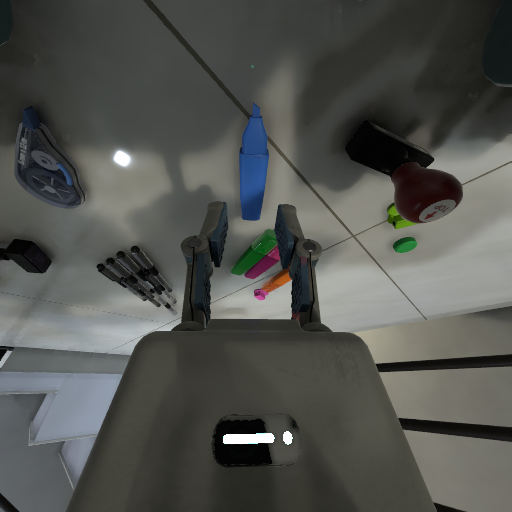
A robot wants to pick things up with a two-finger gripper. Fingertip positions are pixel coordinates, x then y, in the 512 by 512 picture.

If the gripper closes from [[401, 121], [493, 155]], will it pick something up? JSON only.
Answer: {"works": false, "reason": "slips"}

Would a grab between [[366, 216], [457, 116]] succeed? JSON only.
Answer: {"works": true}

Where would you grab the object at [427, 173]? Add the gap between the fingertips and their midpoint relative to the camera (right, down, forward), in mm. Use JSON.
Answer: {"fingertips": [[384, 209], [452, 141]], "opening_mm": 52, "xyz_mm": [110, -53, 129]}

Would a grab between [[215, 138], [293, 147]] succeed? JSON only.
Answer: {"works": true}

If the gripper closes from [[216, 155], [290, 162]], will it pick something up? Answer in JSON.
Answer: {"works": true}

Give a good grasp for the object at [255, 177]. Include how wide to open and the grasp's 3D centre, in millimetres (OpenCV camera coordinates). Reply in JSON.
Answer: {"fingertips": [[227, 170], [277, 174]], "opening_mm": 47, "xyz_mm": [-3, -79, 173]}

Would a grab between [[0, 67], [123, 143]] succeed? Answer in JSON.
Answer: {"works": false, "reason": "misses"}

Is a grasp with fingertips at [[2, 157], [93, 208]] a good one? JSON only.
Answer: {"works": true}

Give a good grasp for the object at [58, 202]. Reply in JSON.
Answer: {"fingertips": [[0, 135], [100, 190]]}

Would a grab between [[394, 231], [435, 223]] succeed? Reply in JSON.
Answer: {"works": false, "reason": "misses"}

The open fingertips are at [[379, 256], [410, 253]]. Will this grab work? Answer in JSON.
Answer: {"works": false, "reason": "misses"}

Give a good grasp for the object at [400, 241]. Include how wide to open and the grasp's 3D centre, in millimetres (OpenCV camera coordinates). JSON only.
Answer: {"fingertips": [[385, 250], [424, 234]], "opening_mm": 48, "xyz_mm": [212, -19, 264]}

